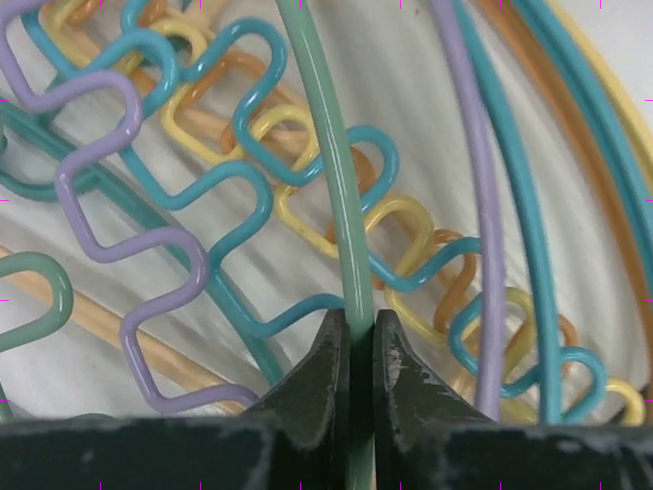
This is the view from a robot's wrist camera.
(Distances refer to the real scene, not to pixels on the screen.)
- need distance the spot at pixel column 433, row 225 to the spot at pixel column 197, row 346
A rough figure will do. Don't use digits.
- ninety-nine millimetres
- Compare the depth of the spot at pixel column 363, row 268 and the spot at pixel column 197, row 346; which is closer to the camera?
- the spot at pixel column 363, row 268
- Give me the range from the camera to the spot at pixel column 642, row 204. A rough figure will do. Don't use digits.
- one hundred seventy-three millimetres
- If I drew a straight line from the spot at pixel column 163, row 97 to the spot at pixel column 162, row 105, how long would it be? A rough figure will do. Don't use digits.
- four millimetres
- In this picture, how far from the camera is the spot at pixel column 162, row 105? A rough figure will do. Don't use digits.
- one hundred seventy-eight millimetres
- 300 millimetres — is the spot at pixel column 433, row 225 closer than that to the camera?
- yes
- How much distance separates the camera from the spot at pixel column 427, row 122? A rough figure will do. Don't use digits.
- two hundred one millimetres
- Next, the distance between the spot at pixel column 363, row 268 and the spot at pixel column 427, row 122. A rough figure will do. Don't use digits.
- one hundred millimetres
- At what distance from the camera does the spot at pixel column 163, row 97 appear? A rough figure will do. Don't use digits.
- one hundred seventy-five millimetres
